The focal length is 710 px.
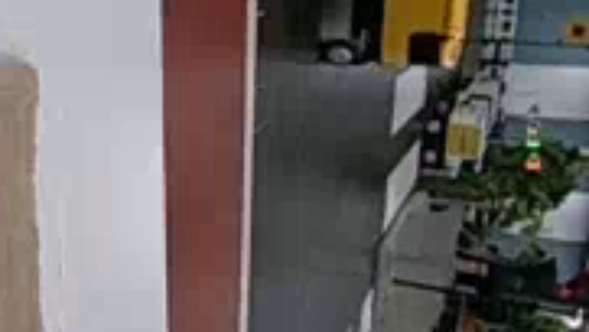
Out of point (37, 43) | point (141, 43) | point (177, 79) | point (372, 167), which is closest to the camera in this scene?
point (37, 43)

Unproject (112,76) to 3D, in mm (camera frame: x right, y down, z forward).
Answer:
(-147, -73, 558)

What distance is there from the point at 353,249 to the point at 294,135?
215.7 cm

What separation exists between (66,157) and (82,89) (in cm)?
5.4

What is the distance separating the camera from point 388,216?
7.267 m

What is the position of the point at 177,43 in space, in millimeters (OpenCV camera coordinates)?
(-409, -422, 2427)

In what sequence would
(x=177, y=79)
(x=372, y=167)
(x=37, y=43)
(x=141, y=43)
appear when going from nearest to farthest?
1. (x=37, y=43)
2. (x=141, y=43)
3. (x=177, y=79)
4. (x=372, y=167)

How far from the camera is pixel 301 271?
4401 mm

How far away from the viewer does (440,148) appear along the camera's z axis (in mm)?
9188

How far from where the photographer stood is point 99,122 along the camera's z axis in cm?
54.7

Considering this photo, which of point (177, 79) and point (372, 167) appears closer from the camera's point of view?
point (177, 79)

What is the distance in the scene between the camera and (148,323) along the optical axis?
664mm

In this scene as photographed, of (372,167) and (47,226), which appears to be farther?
(372,167)

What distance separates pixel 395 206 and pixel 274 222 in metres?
4.099

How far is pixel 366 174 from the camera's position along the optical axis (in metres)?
5.965

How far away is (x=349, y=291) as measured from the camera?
595.0 cm

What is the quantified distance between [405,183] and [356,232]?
96.23 inches

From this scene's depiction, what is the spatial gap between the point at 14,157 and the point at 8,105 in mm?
34

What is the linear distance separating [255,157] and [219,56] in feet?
2.211

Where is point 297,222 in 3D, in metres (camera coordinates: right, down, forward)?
(0.005, 0.335, 4.174)

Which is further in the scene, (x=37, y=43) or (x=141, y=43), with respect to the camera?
(x=141, y=43)

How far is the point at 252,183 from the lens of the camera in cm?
334.7

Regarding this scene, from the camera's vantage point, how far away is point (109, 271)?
588 millimetres
